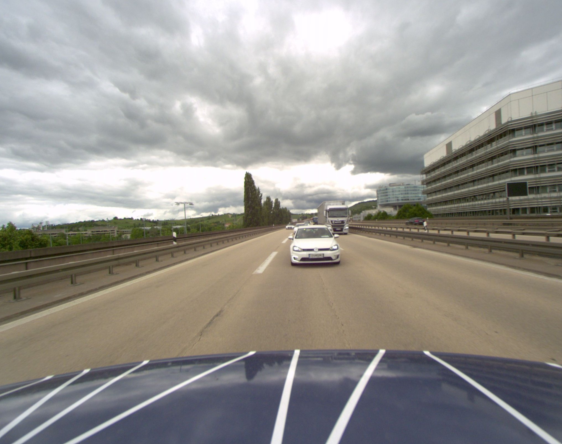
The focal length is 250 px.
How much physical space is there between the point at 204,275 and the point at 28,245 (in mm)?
39769

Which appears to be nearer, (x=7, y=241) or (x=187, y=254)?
(x=187, y=254)

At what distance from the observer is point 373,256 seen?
1098cm

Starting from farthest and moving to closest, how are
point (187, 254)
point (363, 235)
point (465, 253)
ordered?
point (363, 235) → point (187, 254) → point (465, 253)

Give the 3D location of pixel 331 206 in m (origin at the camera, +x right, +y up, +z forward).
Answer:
(6.09, 1.81, 29.30)

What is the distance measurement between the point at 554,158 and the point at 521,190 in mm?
38903

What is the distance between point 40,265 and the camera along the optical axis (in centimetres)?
735

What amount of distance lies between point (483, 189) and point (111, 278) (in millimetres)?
80674

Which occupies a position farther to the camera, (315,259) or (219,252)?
(219,252)

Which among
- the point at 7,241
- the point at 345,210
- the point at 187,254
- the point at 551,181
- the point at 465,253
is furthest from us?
the point at 551,181

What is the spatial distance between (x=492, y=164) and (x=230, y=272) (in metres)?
75.3

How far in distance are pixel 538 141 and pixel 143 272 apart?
235 feet

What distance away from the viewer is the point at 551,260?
282 inches

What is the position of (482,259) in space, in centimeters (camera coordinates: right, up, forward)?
(719, -135, 847)

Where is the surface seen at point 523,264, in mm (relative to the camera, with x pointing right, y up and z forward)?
(7502, -1311, 7237)

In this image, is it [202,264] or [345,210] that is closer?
[202,264]

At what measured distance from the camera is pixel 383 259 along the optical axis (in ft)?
33.5

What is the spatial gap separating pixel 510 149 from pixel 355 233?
161 feet

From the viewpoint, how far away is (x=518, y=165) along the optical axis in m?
49.9

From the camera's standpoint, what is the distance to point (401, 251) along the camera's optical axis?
482 inches

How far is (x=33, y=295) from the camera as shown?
22.5 ft

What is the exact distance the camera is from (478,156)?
63201mm

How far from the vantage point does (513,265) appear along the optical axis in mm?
7208
